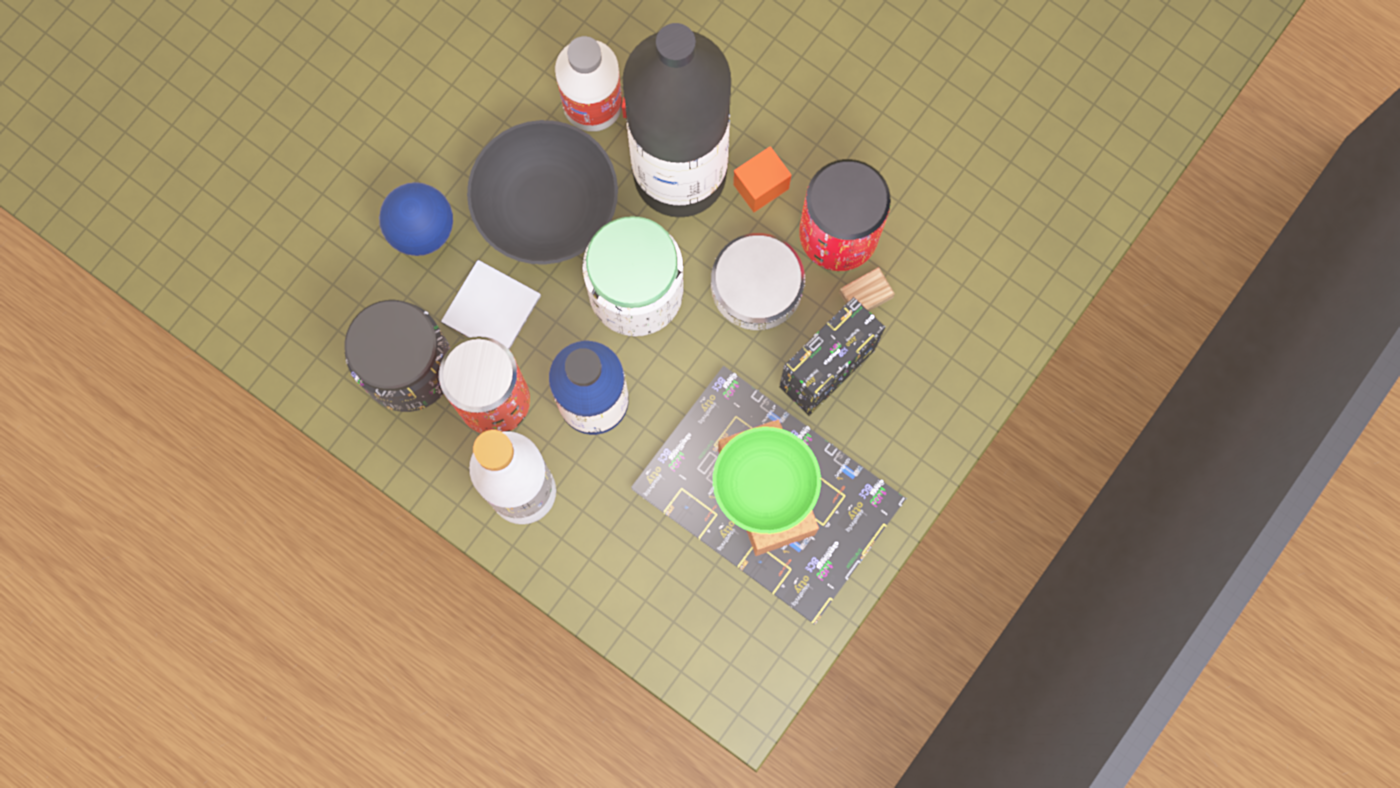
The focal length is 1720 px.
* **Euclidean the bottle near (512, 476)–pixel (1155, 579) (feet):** 2
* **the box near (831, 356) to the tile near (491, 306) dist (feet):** 1
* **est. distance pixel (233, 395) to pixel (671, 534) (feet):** 3
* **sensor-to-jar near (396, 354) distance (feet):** 5
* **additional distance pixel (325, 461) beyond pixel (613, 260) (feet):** 3
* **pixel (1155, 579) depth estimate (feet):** 5
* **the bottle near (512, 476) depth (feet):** 5
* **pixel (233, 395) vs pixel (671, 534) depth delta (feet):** 3
